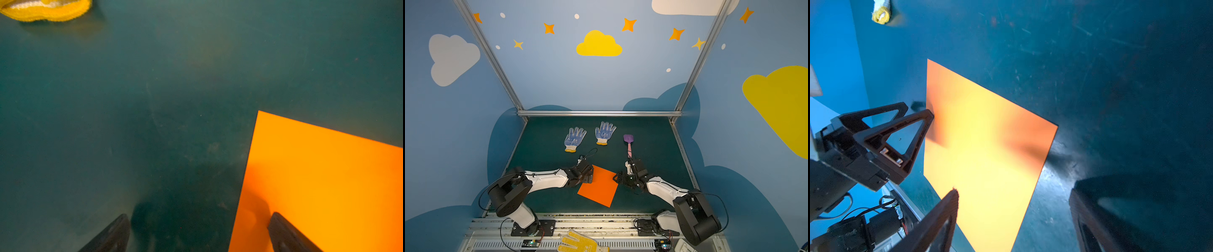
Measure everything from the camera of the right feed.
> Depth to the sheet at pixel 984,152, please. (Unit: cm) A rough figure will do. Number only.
15
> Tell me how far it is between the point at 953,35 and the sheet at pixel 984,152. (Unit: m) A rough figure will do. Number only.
0.12
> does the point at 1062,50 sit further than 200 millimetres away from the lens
no
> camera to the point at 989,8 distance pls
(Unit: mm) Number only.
117
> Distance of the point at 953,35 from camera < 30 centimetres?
yes
